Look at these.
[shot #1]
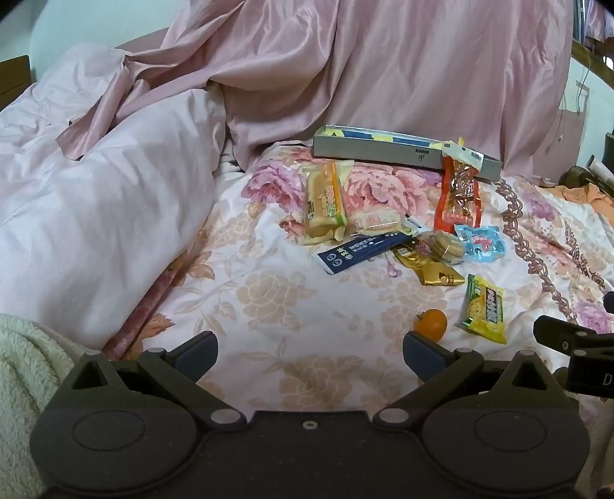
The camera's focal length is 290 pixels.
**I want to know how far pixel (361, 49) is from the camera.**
0.551 metres

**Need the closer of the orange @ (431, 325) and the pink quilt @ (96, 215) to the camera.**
the pink quilt

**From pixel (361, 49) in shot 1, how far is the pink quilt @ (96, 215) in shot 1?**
0.677 metres

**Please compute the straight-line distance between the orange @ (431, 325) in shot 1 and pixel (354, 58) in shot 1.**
0.638 metres

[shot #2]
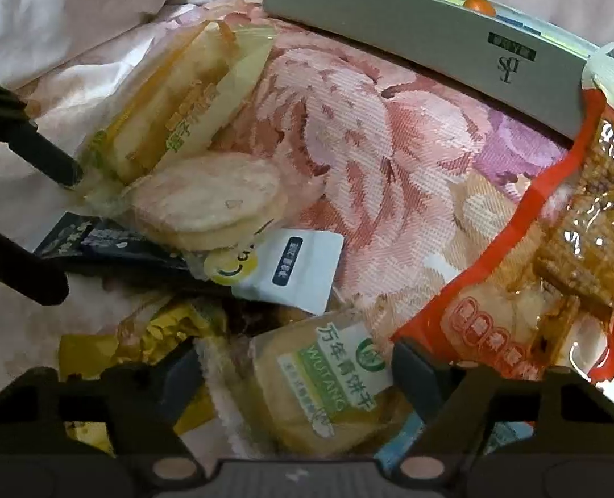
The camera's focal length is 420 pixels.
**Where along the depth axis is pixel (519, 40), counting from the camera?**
0.147 metres

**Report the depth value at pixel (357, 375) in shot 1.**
0.233 metres

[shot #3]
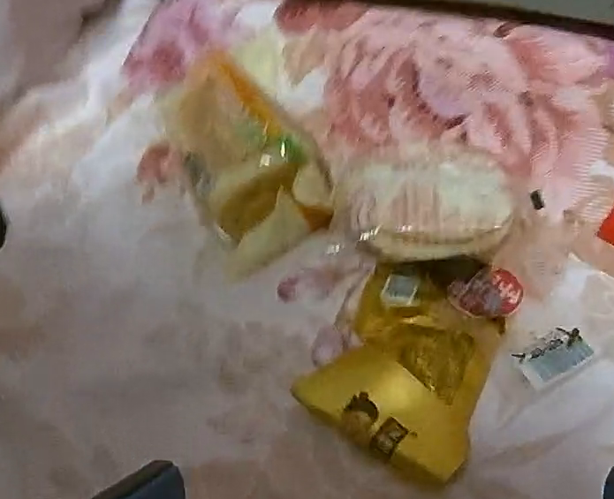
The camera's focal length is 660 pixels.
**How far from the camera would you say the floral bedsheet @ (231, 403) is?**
0.235 metres

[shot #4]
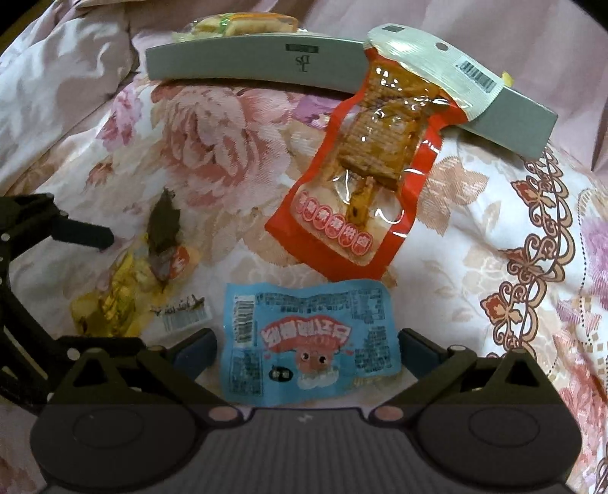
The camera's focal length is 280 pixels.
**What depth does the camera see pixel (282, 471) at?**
0.039 metres

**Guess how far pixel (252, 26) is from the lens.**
0.186 metres

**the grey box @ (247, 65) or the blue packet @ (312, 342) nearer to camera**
the blue packet

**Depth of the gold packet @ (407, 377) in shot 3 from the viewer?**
0.219 metres

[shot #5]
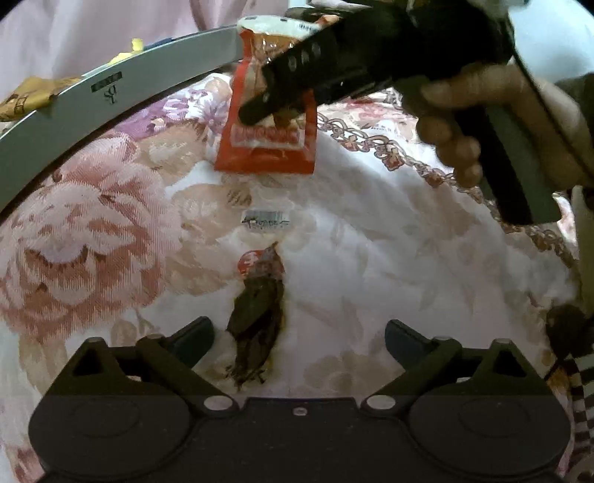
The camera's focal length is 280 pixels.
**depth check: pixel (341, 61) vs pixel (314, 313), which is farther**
pixel (314, 313)

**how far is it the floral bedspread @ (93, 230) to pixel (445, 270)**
0.240 metres

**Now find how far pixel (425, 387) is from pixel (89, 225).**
0.187 metres

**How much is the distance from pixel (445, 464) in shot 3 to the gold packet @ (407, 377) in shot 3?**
0.034 metres

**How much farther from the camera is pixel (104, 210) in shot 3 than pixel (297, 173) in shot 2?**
0.108 metres

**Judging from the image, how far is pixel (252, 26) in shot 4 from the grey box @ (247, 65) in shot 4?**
0.074 metres

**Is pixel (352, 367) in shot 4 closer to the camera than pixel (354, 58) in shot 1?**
yes

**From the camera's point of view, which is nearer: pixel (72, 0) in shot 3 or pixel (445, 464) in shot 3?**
pixel (445, 464) in shot 3

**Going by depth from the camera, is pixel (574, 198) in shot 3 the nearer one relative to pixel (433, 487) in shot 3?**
no

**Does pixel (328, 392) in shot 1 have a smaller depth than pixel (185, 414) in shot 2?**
no

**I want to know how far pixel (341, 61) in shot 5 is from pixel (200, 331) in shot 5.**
0.141 metres

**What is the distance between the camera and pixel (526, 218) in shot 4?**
0.127 metres

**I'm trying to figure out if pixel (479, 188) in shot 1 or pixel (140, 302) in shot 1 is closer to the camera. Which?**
pixel (140, 302) in shot 1

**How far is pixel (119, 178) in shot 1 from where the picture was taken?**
0.224 metres

